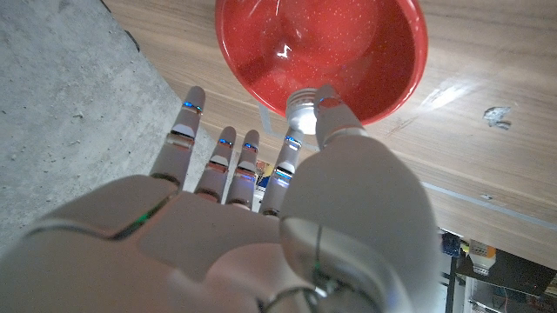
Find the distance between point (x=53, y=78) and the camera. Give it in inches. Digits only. 10
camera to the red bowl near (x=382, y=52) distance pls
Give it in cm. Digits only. 17
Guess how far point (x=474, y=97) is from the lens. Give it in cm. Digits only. 18
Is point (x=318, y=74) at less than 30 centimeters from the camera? Yes
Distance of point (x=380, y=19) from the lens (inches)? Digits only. 6
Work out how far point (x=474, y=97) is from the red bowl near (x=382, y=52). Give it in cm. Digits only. 10
